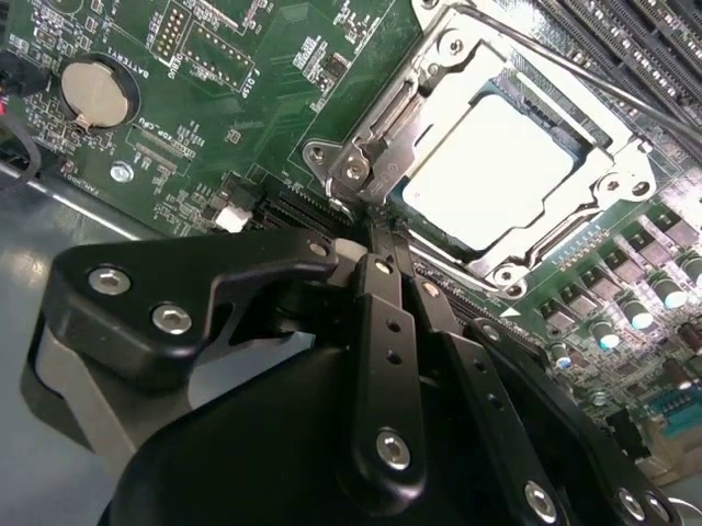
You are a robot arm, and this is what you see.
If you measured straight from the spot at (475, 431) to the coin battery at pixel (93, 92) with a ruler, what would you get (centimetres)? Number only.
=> 14.0
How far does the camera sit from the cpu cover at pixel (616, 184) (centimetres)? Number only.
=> 13.9
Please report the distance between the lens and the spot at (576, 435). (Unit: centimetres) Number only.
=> 9.0
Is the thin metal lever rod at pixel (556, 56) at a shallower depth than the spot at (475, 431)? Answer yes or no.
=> No
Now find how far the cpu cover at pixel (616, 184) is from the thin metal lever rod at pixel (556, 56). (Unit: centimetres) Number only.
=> 4.6
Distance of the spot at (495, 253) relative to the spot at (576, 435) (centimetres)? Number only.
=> 7.6
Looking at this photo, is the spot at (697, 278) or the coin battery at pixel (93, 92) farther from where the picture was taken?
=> spot at (697, 278)
